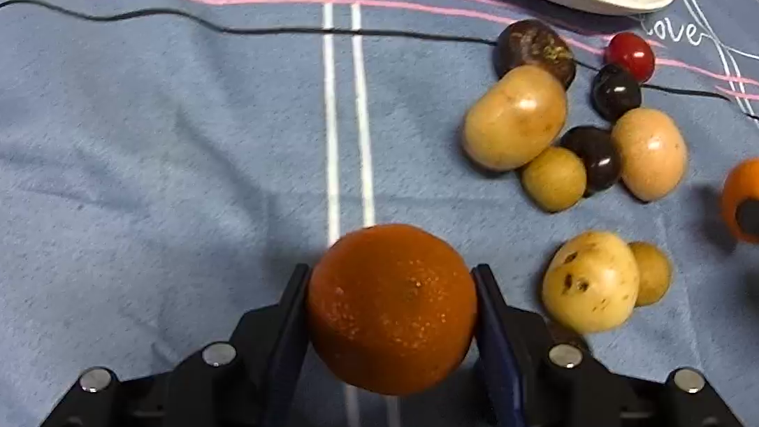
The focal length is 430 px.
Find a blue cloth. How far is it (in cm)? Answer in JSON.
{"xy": [70, 195], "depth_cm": 12.9}
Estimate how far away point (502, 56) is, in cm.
19.6
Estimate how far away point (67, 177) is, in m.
0.129
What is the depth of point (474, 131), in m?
0.159
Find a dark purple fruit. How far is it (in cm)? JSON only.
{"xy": [528, 40], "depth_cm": 19.0}
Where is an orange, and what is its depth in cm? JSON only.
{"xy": [392, 295], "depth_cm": 9.4}
